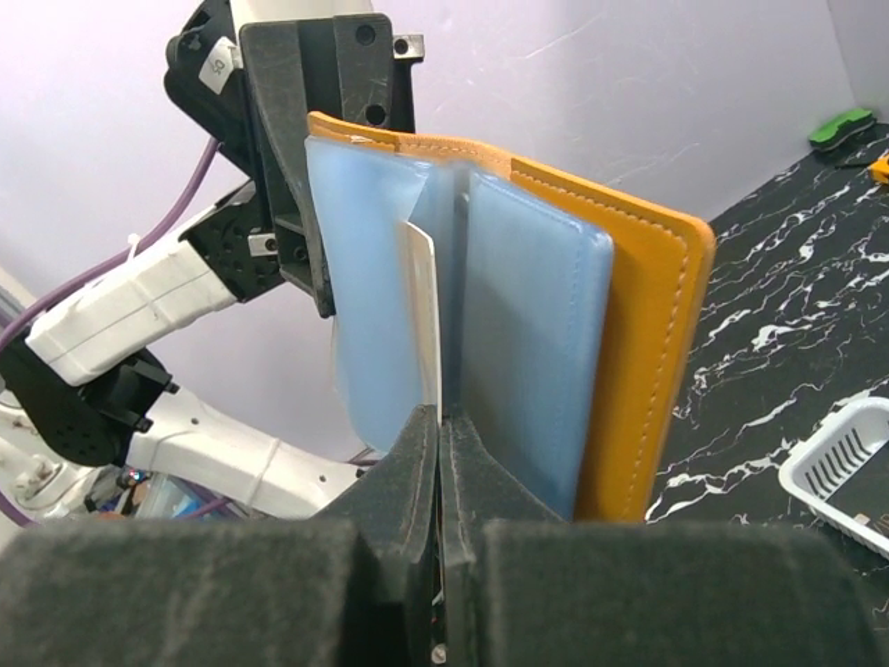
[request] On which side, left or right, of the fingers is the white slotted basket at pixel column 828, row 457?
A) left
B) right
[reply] B
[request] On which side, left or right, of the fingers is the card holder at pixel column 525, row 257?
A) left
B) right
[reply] B
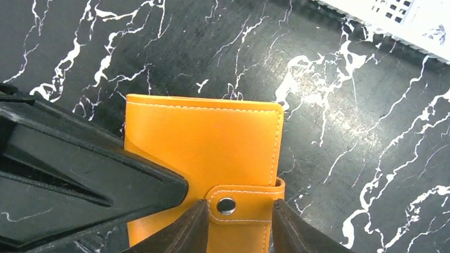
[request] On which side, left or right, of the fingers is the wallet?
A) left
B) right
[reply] A
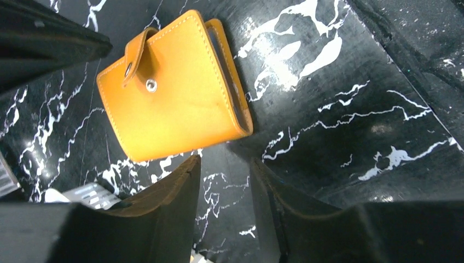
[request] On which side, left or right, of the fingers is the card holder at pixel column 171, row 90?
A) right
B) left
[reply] B
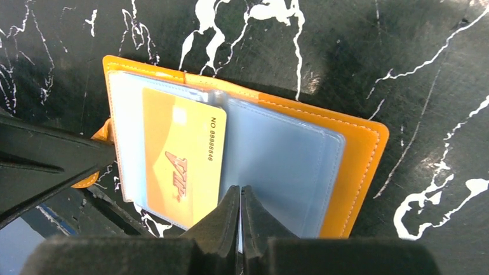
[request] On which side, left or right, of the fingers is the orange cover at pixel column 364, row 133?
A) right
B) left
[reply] A
